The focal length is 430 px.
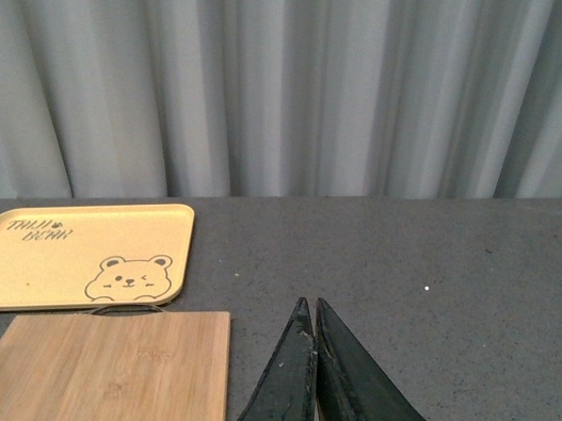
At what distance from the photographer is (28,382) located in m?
0.388

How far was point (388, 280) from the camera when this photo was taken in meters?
0.549

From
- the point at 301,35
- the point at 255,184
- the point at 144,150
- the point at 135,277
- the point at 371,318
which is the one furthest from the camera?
the point at 255,184

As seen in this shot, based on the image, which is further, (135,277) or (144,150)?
(144,150)

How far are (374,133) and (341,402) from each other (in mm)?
662

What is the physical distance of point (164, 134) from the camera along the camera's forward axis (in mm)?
694

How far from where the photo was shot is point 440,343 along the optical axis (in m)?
0.461

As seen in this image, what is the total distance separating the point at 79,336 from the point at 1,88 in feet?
1.311

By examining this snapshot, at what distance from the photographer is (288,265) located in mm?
574

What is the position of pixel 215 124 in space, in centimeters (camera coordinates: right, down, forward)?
(-10.3, -13.7, 67.0)

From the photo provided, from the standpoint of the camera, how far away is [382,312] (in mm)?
498

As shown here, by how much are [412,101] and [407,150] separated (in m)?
0.083

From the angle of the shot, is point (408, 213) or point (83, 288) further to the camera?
point (408, 213)

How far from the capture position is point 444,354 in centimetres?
44.8

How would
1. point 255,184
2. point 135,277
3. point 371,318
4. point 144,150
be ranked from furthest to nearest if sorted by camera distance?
point 255,184 > point 144,150 > point 135,277 > point 371,318

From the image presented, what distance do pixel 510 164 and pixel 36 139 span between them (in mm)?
802

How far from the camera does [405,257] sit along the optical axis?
594 millimetres

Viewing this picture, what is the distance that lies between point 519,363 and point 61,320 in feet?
1.600

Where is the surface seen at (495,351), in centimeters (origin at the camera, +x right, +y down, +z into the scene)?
(22.6, 14.9, 45.3)

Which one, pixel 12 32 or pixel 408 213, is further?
pixel 408 213

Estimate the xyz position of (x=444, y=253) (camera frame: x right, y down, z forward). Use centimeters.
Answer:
(23.0, 6.0, 60.6)

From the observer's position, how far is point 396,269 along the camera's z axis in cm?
57.1

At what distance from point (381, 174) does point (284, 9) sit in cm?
32.4
